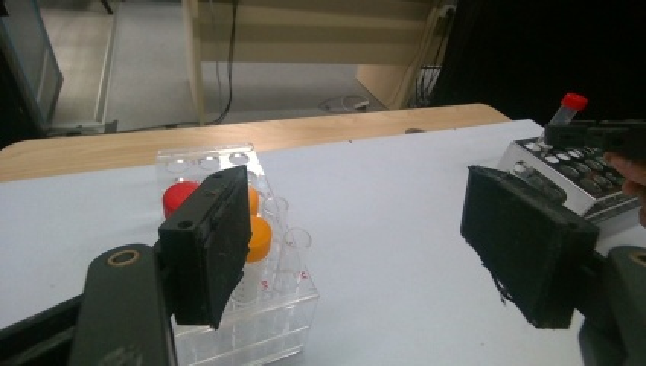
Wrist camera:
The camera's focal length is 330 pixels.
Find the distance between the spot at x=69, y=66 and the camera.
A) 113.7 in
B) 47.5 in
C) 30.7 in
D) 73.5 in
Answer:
D
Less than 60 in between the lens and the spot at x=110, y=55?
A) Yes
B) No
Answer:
B
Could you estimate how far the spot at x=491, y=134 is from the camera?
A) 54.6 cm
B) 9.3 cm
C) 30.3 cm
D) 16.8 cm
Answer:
A
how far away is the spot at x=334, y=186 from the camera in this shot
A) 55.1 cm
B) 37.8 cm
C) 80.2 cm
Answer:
B
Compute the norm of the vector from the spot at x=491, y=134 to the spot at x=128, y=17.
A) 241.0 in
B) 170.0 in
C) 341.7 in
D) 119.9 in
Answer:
D
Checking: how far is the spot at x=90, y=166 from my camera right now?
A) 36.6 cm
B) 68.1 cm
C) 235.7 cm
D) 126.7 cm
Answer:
A
